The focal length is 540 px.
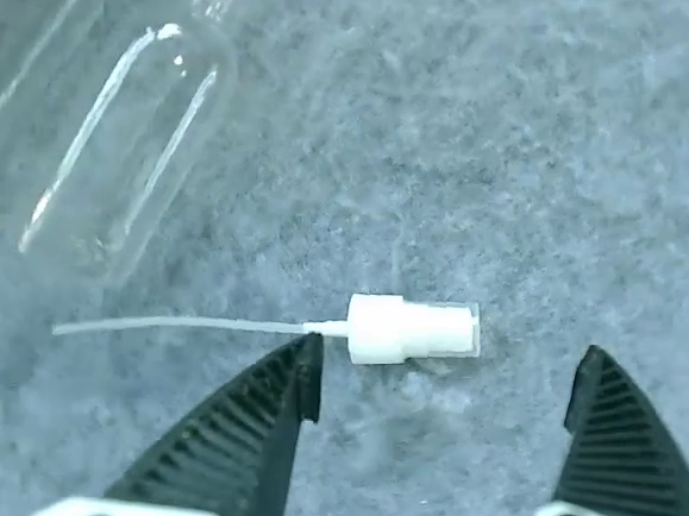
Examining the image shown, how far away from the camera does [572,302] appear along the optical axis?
0.174 m

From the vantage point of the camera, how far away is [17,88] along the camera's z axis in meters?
0.229

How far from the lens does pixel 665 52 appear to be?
0.165 meters

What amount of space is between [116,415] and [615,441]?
194mm

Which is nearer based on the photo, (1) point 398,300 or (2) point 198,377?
(1) point 398,300

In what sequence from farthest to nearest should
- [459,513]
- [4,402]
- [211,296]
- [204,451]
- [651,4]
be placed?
[4,402], [211,296], [459,513], [651,4], [204,451]

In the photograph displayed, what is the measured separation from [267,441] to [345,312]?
0.336 feet

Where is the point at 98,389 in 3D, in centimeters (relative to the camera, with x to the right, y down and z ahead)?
(-10.0, 5.4, 22.5)

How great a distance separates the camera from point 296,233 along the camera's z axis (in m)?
0.199

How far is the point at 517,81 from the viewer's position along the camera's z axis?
0.177 m

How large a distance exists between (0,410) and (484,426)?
205 millimetres

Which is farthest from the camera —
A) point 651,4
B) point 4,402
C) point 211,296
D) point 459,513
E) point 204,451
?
point 4,402

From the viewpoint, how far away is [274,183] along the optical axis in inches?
7.89

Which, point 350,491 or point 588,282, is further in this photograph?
point 350,491

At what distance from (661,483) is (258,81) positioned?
0.576 feet

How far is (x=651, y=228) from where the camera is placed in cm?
16.7

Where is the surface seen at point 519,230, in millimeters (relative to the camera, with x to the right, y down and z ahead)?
(59, -9, 178)

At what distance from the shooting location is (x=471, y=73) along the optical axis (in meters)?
0.180

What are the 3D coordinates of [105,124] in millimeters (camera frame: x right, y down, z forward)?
(-96, -54, 219)

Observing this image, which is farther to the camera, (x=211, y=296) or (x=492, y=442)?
(x=211, y=296)

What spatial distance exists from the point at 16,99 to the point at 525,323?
223mm

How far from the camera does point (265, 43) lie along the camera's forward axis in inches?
7.86

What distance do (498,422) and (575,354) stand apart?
3.5 cm
